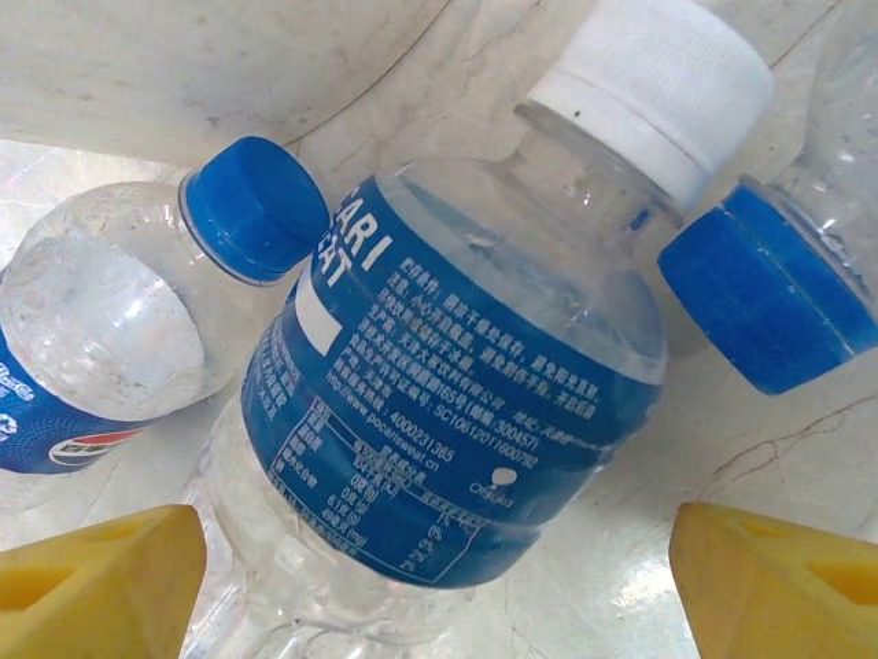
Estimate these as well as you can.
What would you say the width of the blue label at pixel <419, 419> is? ~0.053 m.
Which is nearer to the camera, would you say: the small bottle at pixel <139, 301> or the blue-labelled bottle at pixel <461, 356>? The blue-labelled bottle.
